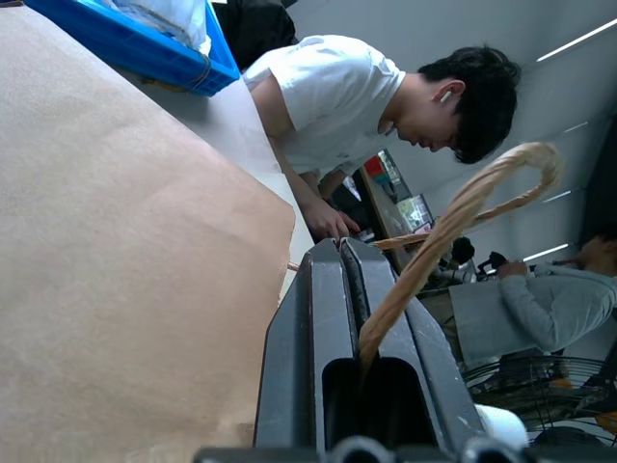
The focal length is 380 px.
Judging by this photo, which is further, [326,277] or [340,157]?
[340,157]

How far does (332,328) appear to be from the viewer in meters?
0.06

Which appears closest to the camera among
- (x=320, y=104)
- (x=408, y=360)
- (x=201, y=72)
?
(x=408, y=360)

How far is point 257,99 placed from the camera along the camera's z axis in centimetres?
79.1

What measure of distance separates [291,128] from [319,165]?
13.0 centimetres

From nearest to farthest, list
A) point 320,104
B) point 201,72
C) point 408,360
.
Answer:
1. point 408,360
2. point 201,72
3. point 320,104

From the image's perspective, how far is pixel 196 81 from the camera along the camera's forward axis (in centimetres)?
45.0

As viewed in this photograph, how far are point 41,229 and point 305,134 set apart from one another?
75.8 cm

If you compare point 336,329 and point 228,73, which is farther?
point 228,73

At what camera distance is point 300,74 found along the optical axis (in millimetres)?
775

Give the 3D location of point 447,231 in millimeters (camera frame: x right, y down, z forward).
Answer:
(22, 0, 61)

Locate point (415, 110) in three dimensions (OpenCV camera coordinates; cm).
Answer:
(23.8, -27.0, 85.3)

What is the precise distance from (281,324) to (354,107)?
0.83 m

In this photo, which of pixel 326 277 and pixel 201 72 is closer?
pixel 326 277

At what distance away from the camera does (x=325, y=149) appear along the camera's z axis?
89.3cm

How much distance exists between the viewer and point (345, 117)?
846 mm

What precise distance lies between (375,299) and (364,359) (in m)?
0.01

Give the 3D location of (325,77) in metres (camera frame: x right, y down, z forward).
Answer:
(0.035, -0.315, 0.781)

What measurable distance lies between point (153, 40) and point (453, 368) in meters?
0.38

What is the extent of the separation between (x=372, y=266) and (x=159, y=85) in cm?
42.9

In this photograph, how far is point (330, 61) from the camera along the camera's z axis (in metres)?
0.78

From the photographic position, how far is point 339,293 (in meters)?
0.07

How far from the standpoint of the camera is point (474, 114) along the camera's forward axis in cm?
81.4
